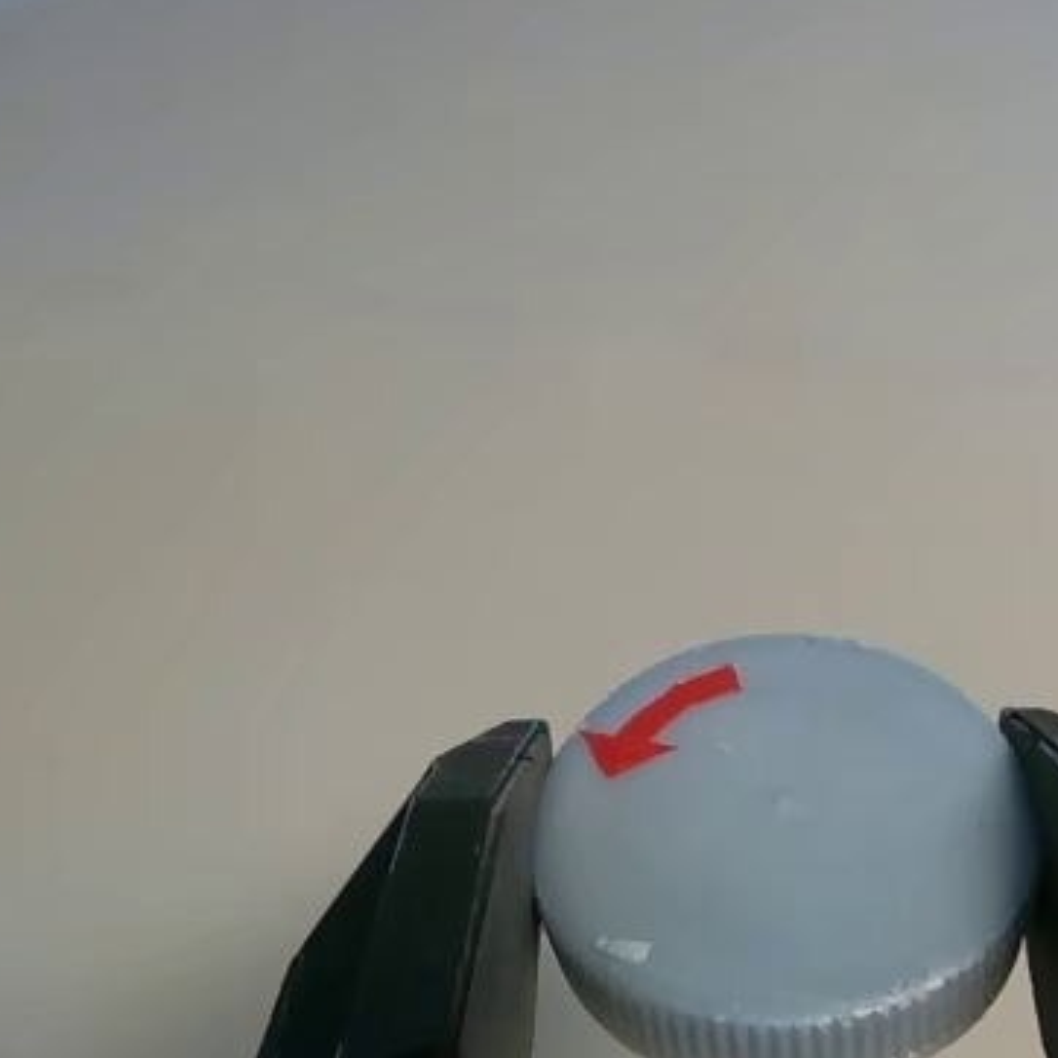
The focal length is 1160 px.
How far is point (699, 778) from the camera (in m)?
0.11
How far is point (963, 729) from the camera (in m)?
0.12
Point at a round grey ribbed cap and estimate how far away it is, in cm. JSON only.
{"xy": [790, 863], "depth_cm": 10.7}
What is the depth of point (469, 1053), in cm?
8.2
